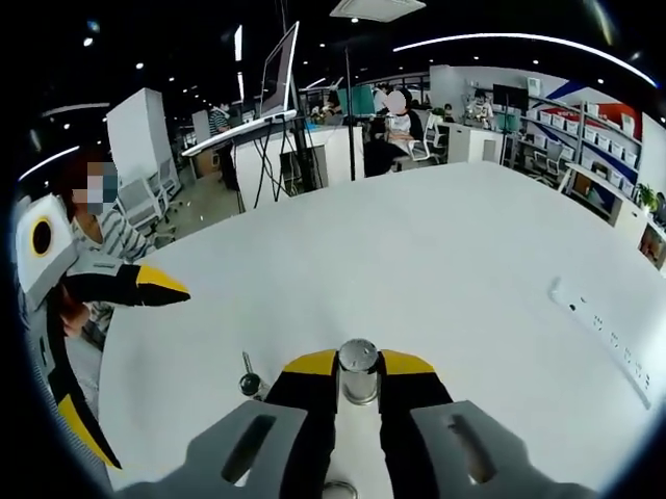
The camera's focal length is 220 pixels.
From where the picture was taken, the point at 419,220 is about 327mm away.
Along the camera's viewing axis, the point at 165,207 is 1814mm out.
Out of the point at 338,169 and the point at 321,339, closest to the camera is the point at 321,339.
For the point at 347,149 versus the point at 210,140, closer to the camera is the point at 210,140.
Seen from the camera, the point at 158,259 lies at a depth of 297mm.
